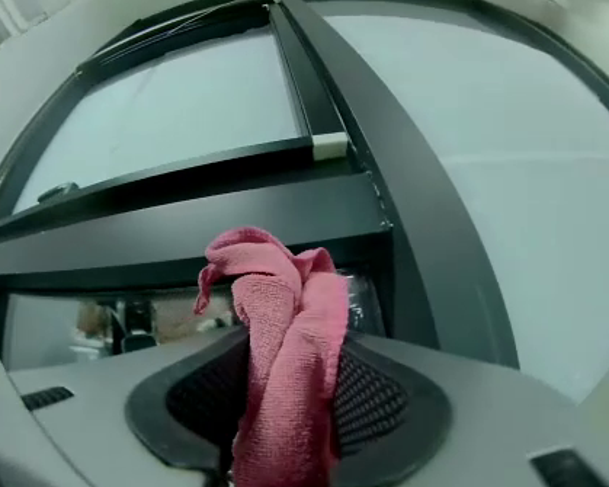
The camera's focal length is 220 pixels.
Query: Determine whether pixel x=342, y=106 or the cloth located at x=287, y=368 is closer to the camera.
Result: the cloth located at x=287, y=368
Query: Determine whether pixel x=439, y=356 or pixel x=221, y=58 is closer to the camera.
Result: pixel x=439, y=356
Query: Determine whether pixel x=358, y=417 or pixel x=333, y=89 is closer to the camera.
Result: pixel x=358, y=417
